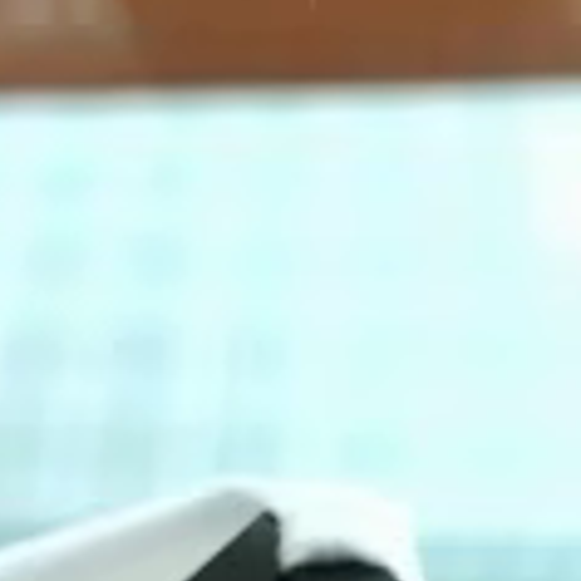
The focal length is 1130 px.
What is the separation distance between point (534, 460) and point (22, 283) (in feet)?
1.189

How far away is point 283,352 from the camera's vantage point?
730 millimetres

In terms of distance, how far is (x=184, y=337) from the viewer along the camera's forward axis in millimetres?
743

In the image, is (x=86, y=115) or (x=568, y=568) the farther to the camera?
(x=86, y=115)

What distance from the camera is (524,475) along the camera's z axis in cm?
66.8

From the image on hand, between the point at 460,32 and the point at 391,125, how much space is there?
92 mm

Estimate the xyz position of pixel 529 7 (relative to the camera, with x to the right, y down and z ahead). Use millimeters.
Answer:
(174, -206, 831)

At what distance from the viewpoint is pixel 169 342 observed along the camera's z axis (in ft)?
2.434

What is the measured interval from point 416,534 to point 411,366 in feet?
0.366

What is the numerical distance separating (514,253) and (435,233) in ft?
0.179

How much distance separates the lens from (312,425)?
0.699 metres

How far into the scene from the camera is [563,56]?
33.21 inches

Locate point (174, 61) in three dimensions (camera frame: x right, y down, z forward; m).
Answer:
(-0.090, -0.177, 0.880)

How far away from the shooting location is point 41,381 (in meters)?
0.736

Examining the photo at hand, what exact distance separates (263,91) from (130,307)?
7.95 inches

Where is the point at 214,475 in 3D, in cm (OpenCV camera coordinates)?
(-4.7, 11.3, 68.8)

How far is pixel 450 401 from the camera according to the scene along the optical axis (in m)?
0.700

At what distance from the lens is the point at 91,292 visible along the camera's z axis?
769mm

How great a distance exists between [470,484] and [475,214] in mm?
199
